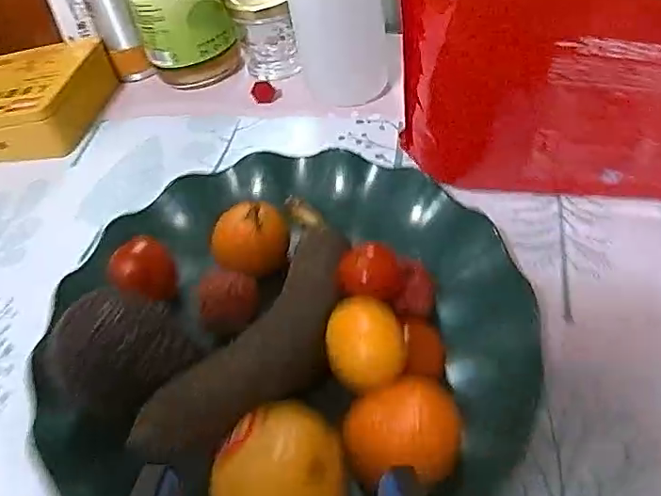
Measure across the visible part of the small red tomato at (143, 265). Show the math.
Actual size ≈ 3.5 cm
Edges: (110, 257), (176, 274)
Size in pixels = √((176 - 110)² + (274 - 257)²) = 68 px
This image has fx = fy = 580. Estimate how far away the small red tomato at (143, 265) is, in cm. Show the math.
Distance = focal length × actual size / size in pixels = 580 × 3.5 / 68 = 29.9 cm
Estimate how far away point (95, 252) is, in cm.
30.3
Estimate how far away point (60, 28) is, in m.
0.440
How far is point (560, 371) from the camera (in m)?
0.243
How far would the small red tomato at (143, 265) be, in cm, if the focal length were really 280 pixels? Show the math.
Distance = focal length × actual size / size in pixels = 280 × 3.5 / 68 = 14.4 cm
